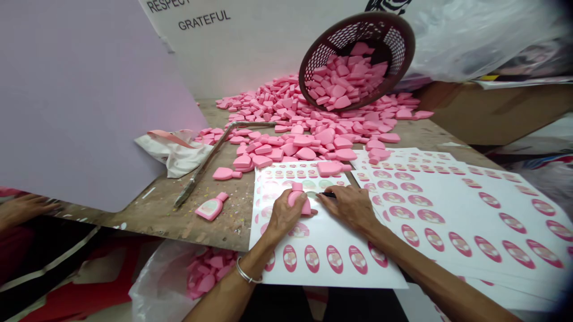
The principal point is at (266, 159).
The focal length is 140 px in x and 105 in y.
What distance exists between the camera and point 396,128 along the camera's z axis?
60.0cm

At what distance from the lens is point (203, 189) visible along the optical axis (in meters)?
0.439

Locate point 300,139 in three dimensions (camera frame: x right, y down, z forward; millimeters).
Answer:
(119, -93, 482)

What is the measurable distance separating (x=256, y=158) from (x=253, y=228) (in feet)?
0.822

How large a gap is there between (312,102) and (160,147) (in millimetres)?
643

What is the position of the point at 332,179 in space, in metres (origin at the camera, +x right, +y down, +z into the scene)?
(0.188, 0.074, 0.397)

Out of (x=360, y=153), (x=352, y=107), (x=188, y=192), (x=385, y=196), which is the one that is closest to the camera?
(x=385, y=196)

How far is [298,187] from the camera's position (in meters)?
0.331

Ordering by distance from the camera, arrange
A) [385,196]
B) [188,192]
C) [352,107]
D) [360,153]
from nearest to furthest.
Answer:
[385,196] < [188,192] < [360,153] < [352,107]

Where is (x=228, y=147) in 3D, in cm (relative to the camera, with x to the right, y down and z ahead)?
(-16.6, -7.3, 61.1)

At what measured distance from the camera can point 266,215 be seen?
0.331m

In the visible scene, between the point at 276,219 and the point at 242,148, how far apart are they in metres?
0.374

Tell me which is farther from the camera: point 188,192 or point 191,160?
point 191,160

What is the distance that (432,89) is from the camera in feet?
2.009

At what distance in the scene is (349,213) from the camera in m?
0.274

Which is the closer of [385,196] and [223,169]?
[385,196]

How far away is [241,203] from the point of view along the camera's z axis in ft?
1.269

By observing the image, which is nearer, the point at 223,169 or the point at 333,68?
the point at 223,169

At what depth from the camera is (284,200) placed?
0.296m

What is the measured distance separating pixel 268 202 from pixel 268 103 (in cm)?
72.8

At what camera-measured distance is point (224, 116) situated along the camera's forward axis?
889 mm

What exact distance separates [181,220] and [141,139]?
1.066 ft

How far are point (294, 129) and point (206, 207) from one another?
1.678 feet
